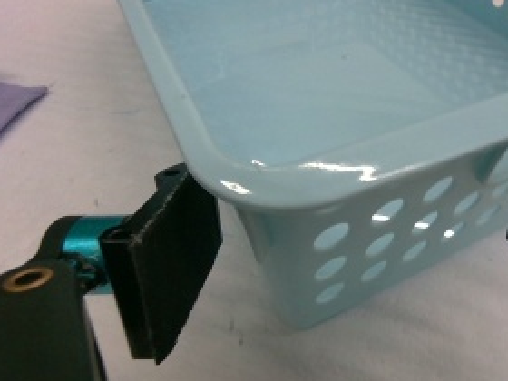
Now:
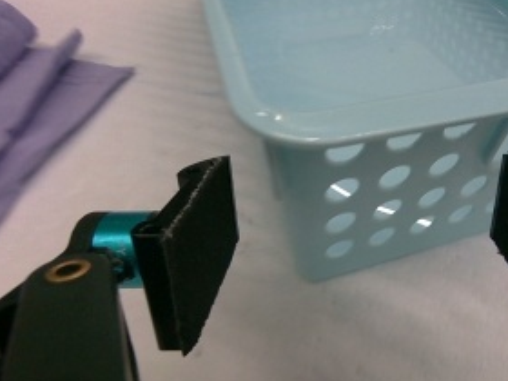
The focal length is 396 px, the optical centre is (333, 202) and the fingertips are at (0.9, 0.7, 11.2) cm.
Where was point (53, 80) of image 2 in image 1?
out of view
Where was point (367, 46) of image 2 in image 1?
[315, 53]
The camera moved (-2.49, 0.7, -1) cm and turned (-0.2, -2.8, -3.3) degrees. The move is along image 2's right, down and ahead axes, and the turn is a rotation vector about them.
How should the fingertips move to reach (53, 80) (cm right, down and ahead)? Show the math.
Same point in image 1: out of view, so can't triangulate
Estimated depth ≈ 21.5 cm
Right of the camera ≈ -15.4 cm
Down from the camera ≈ -6.7 cm
Offset = (right, down, depth) − fingertips = (-15.4, -6.7, 21.5) − (0.9, 0.7, 11.2) = (-16.3, -7.4, 10.3) cm
If I closed now, would that point be between the fingertips? no
